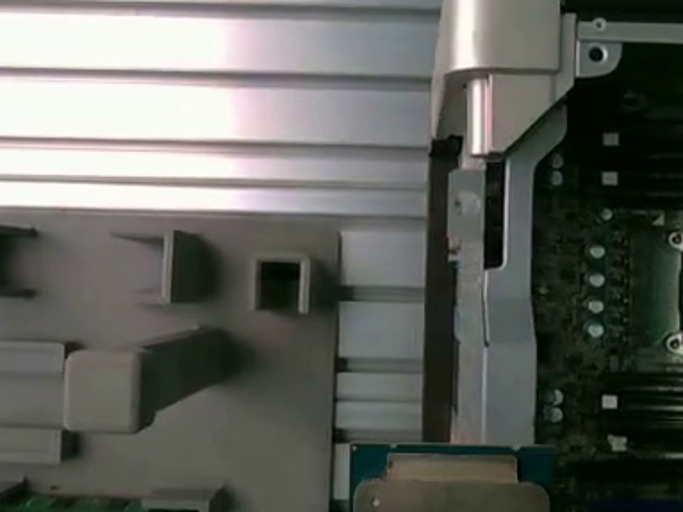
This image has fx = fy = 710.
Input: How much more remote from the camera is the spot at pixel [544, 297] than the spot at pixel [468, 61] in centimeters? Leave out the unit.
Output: 13.9
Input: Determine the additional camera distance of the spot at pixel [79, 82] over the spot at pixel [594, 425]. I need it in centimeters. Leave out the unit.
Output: 5.6
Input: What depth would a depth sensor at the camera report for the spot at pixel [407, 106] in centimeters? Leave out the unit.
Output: 39.8
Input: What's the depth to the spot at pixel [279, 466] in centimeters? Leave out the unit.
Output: 39.3
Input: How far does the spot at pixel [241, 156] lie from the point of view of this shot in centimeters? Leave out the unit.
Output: 40.6
